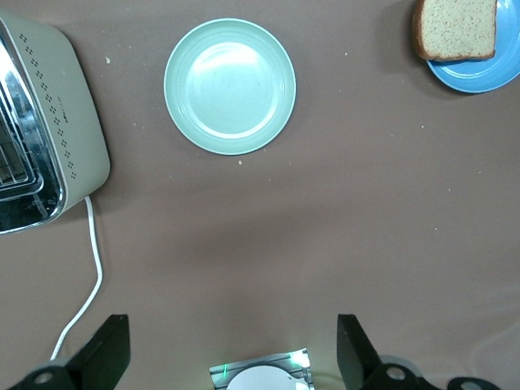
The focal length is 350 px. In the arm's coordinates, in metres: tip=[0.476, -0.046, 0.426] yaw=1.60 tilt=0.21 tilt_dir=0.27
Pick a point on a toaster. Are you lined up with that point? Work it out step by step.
Toaster: at (30, 118)
Going straight down, the gripper lands at: (236, 152)
Offset right in the image ≈ -0.216 m
Offset up in the image ≈ 0.077 m
Image right, in the arm's axes = (cos(yaw), sin(yaw)) = (cos(1.60), sin(1.60)) = (-0.029, 1.000)
Image up, in the arm's axes = (-sin(yaw), cos(yaw)) = (-1.000, -0.029)
Move = offset right × image right + offset up × image up = -0.216 × (-0.029, 1.000) + 0.077 × (-1.000, -0.029) = (-0.071, -0.218) m
Target = tip + move = (0.476, -0.046) + (-0.071, -0.218) = (0.405, -0.264) m
Length of the move = √((-0.071)² + (-0.218)²) = 0.229 m
Lined up (within 0.02 m)? 0.229 ≥ 0.02, so no
